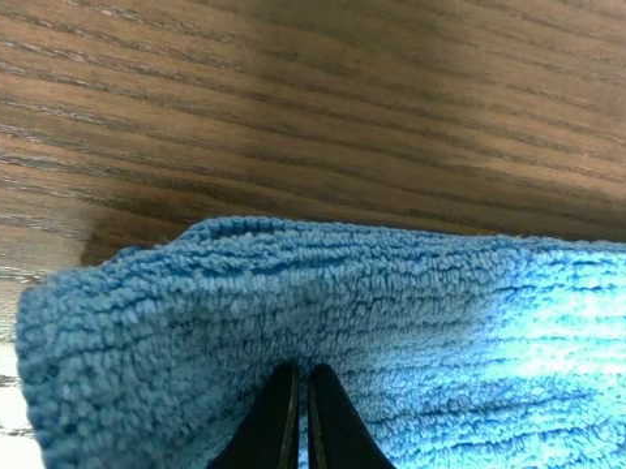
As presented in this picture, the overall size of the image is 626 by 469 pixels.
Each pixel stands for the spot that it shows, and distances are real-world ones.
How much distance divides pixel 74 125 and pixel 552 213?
0.13 m

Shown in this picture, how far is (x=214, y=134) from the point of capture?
3.70 inches

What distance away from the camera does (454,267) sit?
4.08 inches

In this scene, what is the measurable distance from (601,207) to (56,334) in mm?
149

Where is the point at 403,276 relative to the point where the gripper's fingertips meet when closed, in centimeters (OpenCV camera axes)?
(2.5, -2.4, 0.4)

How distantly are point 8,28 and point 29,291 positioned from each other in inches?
2.02

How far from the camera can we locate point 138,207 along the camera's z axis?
9.0cm

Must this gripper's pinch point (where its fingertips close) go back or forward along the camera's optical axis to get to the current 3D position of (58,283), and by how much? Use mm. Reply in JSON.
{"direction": "back", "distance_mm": 17}

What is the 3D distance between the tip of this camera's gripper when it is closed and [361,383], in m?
0.02

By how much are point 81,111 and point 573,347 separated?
13.8 centimetres

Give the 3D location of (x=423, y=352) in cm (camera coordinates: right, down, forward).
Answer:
(2.7, 2.9, 10.5)

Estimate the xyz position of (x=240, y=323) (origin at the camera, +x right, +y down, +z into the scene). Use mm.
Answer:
(-15, 19, 87)

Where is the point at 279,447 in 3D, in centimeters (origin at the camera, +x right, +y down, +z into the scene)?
(-0.5, 3.1, 6.1)

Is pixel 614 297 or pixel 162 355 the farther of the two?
pixel 614 297

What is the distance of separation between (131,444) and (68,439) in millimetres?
11

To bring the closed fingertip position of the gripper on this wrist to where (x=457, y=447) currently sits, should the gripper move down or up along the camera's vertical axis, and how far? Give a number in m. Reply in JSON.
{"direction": "down", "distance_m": 0.022}

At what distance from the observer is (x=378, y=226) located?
109mm

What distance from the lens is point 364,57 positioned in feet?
0.34

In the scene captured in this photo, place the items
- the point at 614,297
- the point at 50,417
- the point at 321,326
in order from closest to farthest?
the point at 50,417
the point at 321,326
the point at 614,297

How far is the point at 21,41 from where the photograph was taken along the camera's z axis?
0.08 meters

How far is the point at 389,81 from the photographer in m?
0.11

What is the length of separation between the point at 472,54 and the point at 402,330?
0.244 feet

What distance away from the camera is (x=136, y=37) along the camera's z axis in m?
0.09

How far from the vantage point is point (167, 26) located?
89mm

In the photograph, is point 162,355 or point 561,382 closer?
point 162,355

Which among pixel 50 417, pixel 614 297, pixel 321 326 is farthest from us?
pixel 614 297
